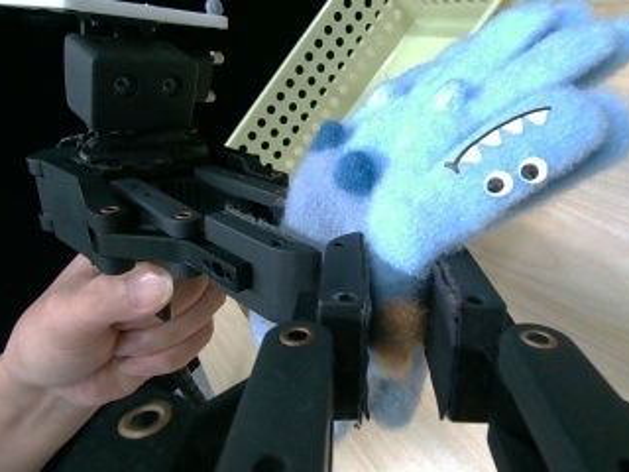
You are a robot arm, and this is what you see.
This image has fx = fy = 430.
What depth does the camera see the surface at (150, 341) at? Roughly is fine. Somewhere near 20 cm.
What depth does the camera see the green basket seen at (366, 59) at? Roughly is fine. Somewhere near 42 cm.
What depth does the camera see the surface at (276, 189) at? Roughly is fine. Somewhere near 17 cm.
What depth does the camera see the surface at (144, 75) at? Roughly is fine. Somewhere near 17 cm.
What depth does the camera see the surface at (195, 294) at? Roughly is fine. Somewhere near 20 cm.
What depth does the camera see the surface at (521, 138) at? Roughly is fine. Somewhere near 8 cm.
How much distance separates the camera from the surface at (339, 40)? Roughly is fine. About 40 cm.
